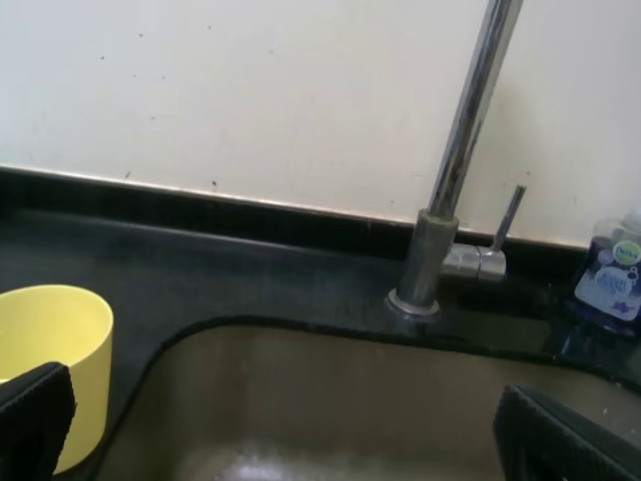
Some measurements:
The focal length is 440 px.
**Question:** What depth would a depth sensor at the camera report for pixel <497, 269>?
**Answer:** 0.349 m.

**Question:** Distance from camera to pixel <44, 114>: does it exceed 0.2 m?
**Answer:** Yep.

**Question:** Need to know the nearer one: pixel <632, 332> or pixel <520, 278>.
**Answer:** Pixel <632, 332>.

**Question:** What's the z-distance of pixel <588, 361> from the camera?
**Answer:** 0.341 m.

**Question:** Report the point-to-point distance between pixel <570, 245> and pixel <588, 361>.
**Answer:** 0.143 m.

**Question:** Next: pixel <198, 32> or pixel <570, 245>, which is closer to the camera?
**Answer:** Pixel <198, 32>.

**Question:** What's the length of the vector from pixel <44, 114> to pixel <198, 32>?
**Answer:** 0.170 m.

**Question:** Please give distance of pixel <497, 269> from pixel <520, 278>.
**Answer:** 0.106 m.

